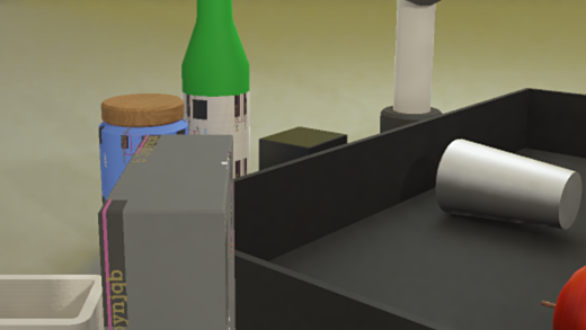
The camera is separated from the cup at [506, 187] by 629 mm.
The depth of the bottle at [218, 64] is 626 mm.
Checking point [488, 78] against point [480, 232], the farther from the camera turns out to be point [488, 78].
